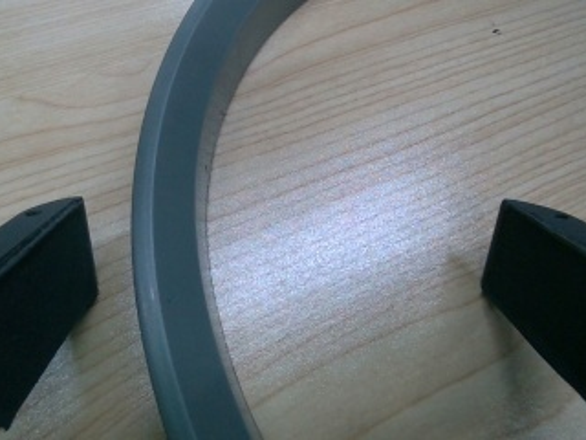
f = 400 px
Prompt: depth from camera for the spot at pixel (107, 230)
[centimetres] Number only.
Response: 9.8

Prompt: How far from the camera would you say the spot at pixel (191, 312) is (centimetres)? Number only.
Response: 7.4

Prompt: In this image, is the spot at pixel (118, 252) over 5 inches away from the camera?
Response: Nope

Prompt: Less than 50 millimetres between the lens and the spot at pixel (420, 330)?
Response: Nope

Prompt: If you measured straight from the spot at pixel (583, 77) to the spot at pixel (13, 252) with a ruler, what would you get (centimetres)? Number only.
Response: 16.0

